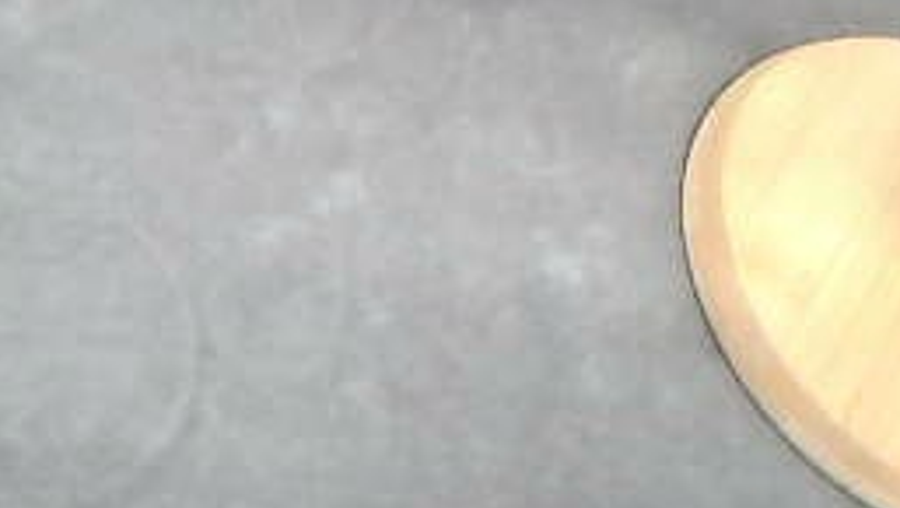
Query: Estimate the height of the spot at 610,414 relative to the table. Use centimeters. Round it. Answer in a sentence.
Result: Its height is 0 cm.
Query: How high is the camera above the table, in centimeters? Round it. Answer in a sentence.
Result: It's 31 cm up.
